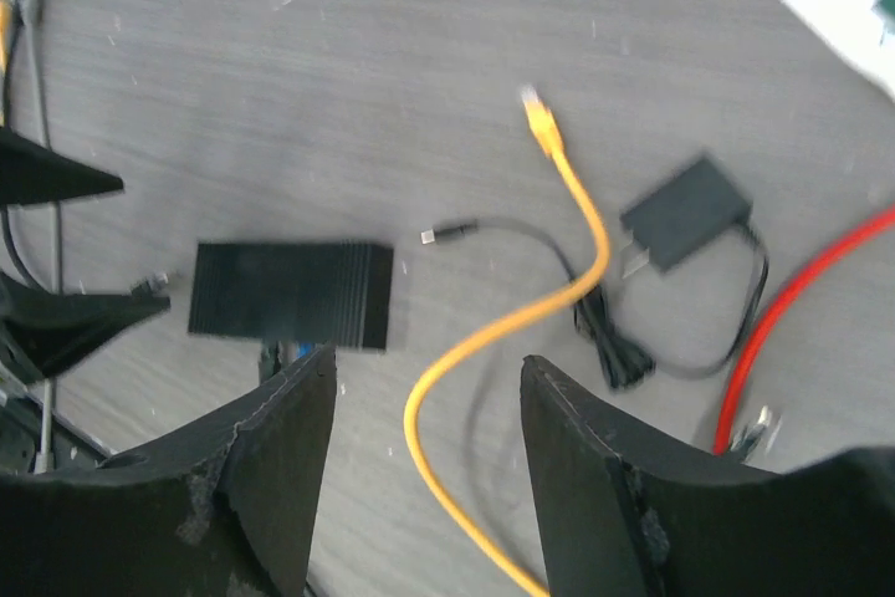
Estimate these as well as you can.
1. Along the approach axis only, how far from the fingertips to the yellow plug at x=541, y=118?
About 187 mm along the axis.
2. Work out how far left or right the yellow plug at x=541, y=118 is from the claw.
Probably 63 mm right.
